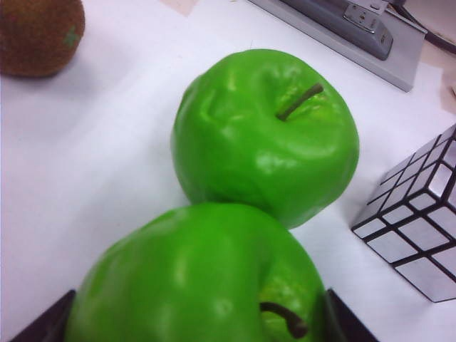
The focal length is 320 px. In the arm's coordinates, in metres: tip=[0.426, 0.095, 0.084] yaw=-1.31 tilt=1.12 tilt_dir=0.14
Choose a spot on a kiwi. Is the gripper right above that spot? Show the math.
Kiwi: pixel (41, 31)
Where the gripper would land: (201, 296)
Error right in the image ≈ -0.079 m
Error up in the image ≈ 0.111 m
Image right, in the arm's axes = (cos(yaw), sin(yaw)) = (cos(-1.31), sin(-1.31)) = (0.258, -0.966)
Image up, in the arm's axes = (-sin(yaw), cos(yaw)) = (0.966, 0.258)
Move = error right * image right + error up * image up = -0.079 * (0.258, -0.966) + 0.111 * (0.966, 0.258) = (0.087, 0.105) m
Goal = tip + move = (0.426, 0.095) + (0.087, 0.105) = (0.513, 0.200) m
Distance to move = sqrt(0.087^2 + 0.105^2) = 0.136 m
Lined up (within 0.02 m)? 0.136 >= 0.02, so no
